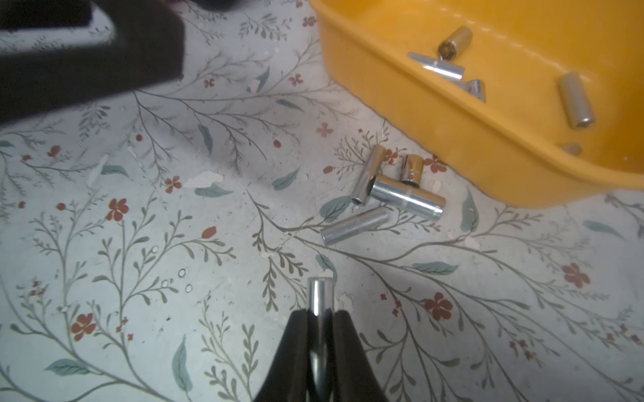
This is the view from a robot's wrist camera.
Could you estimate how far point (186,170) is from the camera in centimetres?
approx. 19.2 centimeters
From point (168,244), how far is point (65,164) in centimetres?
approx. 13.3 centimeters
what depth is point (371,87) at
Measure in centimetres.
approx. 17.0 centimeters
camera to point (344,319) distance pls
Measure in centimetres.
approx. 7.3 centimeters
What's the distance to point (65,164) from the camera position in centimetres?
approx. 20.1 centimeters
